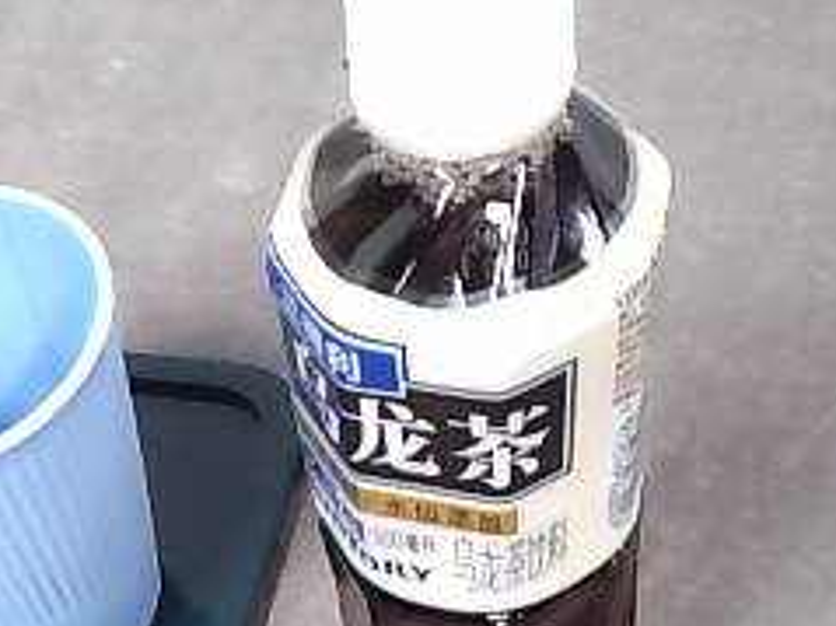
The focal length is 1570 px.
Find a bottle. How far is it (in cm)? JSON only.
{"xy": [463, 239], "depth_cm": 22.5}
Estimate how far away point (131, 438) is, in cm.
35.6
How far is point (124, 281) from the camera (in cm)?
48.0
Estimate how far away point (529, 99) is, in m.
0.214
